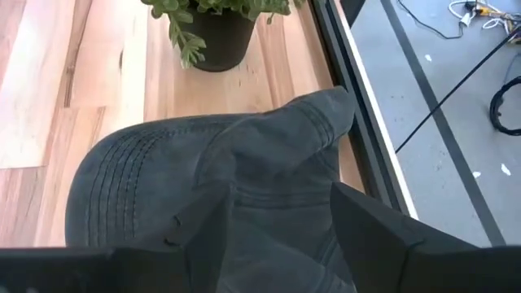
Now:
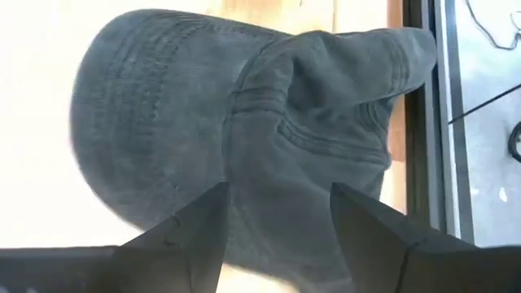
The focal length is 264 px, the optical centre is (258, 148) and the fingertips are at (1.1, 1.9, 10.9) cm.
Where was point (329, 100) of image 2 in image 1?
[273, 168]
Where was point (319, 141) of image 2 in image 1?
[281, 197]
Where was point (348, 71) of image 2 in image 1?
[282, 142]
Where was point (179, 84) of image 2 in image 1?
[149, 193]
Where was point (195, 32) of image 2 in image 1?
[155, 144]
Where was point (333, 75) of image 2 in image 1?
[268, 150]
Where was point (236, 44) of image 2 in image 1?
[188, 144]
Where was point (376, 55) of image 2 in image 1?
[300, 123]
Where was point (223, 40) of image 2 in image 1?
[178, 143]
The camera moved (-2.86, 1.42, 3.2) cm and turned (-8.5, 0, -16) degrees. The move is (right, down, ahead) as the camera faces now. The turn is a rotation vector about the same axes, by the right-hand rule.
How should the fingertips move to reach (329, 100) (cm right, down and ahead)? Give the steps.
In image 1: (273, 168)
Lens distortion: small
Without the rotation = (273, 168) rotated by (8.5, 0, 16) degrees = (272, 133)
Shift in x = 272 - 329 = -57 px
Pixels from centre = 272 - 258 = 14 px
Depth = (focal length * move right - pixels from centre * move ahead) / shift = (264 * (-2.86) - 14 * 3.2) / (-57) = (-755.04 - 44.8) / (-57) = -799.84 / (-57) = 14.0 cm
Right of the camera = (x - centre x) * depth / focal length = (329 - 258) * 14.0 / 264 = 3.8 cm
Down from the camera = (y - centre y) * depth / focal length = (100 - 148) * 14.0 / 264 = -2.5 cm
Offset = (right, down, depth) - fingertips = (3.8, -2.5, 14.0) - (1.1, 1.9, 10.9) = (2.7, -4.4, 3.1) cm
Between the fingers? no
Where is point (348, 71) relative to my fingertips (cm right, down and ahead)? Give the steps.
In image 1: (282, 142)
Lens distortion: small
Without the rotation = (282, 142) rotated by (8.5, 0, 16) degrees = (289, 110)
Shift in x = 289 - 348 = -59 px
Pixels from centre = 289 - 258 = 31 px
Depth = (focal length * move right - pixels from centre * move ahead) / shift = (264 * (-2.86) - 31 * 3.2) / (-59) = (-755.04 - 99.2) / (-59) = -854.24 / (-59) = 14.5 cm
Right of the camera = (x - centre x) * depth / focal length = (348 - 258) * 14.5 / 264 = 4.9 cm
Down from the camera = (y - centre y) * depth / focal length = (71 - 148) * 14.5 / 264 = -4.2 cm
Offset = (right, down, depth) - fingertips = (4.9, -4.2, 14.5) - (1.1, 1.9, 10.9) = (3.8, -6.1, 3.6) cm
Between the fingers? no
